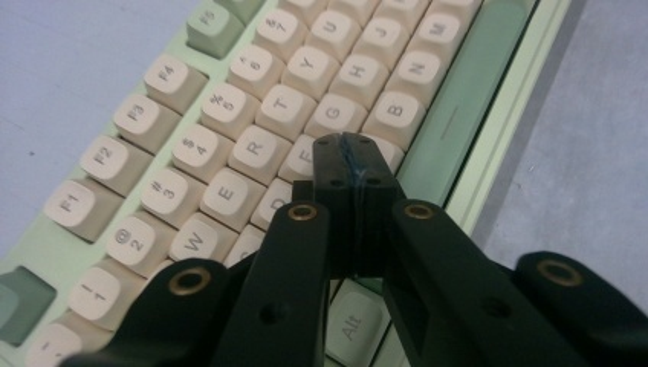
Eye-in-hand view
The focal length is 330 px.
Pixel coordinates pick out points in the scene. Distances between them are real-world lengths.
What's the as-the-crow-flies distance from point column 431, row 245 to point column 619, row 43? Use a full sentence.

As the crow flies, point column 431, row 245 to point column 619, row 43 is 5.8 in.

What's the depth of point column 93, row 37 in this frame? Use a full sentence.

By my estimate, point column 93, row 37 is 7.7 in from the camera.

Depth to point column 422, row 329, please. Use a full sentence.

The distance from the camera to point column 422, row 329 is 2.7 in.

